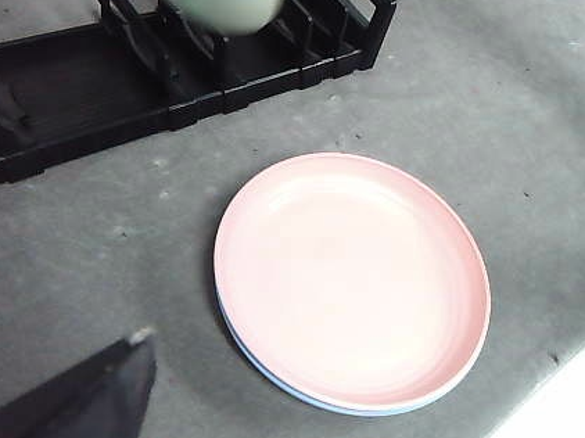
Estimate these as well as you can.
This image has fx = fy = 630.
Prompt: What lateral correction lines the TCP up with the pink plate located at (351, 279), in millimetres?
Response: 22 millimetres to the left.

Prompt: How far must the end effector move forward until its tips are level with the pink plate located at (351, 279), in millimetres?
Response: 306 millimetres.

